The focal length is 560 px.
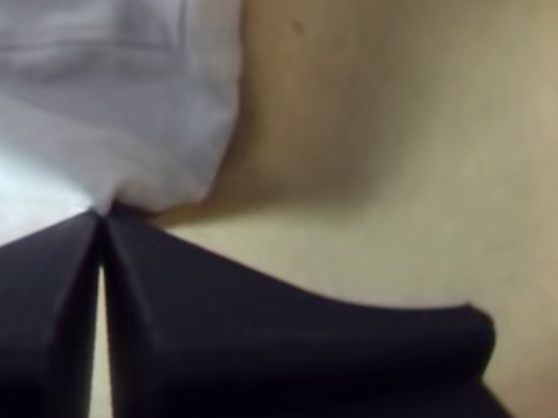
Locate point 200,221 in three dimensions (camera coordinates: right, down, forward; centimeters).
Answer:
(-2.7, 0.4, 19.1)

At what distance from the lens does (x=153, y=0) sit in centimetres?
15.1

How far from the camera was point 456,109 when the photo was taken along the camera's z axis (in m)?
0.169

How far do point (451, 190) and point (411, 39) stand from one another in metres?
0.051

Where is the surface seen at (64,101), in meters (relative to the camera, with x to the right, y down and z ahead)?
(-0.067, -0.034, 0.164)

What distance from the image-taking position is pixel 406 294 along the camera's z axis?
20.0 cm

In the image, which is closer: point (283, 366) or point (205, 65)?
point (283, 366)

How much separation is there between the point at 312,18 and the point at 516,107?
0.238 ft

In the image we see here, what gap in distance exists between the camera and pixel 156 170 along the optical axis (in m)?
0.166

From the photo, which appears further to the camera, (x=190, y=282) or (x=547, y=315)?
(x=547, y=315)

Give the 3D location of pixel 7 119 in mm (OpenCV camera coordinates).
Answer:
(-87, -27, 162)

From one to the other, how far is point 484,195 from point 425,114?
0.036 m

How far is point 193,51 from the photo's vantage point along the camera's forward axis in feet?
0.514

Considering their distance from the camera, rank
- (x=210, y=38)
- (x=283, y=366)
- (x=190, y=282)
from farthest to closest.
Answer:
1. (x=210, y=38)
2. (x=190, y=282)
3. (x=283, y=366)

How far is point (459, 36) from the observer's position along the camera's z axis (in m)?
0.159

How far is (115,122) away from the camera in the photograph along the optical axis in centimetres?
16.4

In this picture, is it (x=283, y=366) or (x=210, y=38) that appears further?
(x=210, y=38)

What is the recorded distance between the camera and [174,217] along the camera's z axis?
0.189m

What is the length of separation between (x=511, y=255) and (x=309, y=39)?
0.106 metres

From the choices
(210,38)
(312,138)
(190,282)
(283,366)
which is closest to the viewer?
(283,366)

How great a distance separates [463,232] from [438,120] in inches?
1.62

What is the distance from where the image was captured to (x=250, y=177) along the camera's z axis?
185 millimetres

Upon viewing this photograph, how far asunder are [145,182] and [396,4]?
9.3cm
